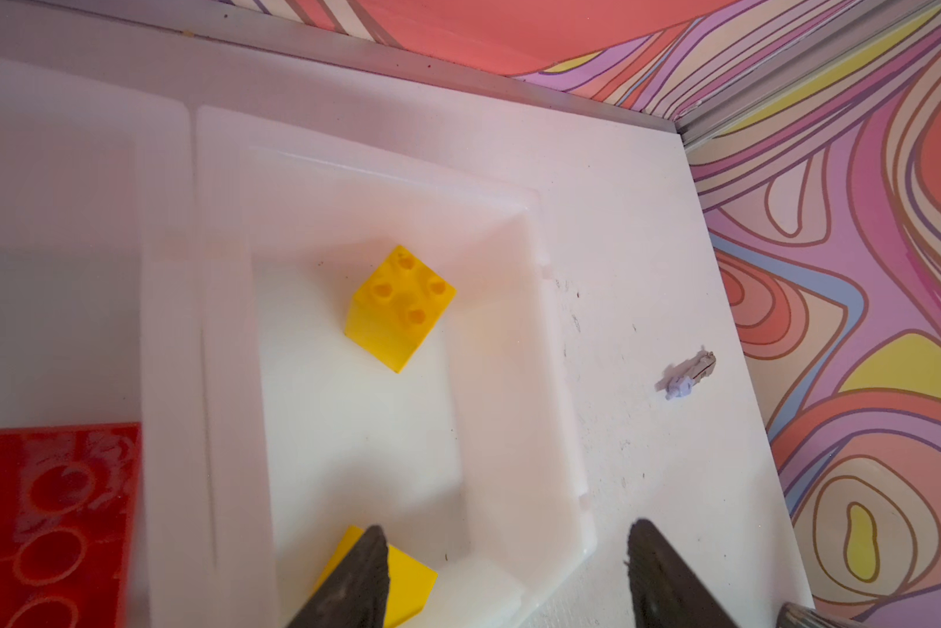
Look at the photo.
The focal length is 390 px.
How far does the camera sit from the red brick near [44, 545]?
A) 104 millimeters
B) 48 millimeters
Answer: A
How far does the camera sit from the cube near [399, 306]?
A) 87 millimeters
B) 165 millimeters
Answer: B
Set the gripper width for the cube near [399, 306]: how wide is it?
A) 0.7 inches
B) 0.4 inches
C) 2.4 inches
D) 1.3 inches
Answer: D
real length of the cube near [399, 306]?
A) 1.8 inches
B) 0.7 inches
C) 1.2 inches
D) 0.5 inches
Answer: A
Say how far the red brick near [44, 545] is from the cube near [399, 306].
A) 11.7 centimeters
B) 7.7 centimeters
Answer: A
